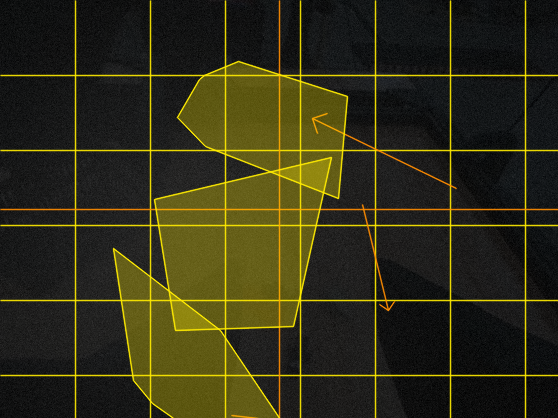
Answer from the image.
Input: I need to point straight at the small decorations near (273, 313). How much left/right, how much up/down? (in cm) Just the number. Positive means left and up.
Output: (1, -16)
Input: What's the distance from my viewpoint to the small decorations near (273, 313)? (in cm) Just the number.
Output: 36
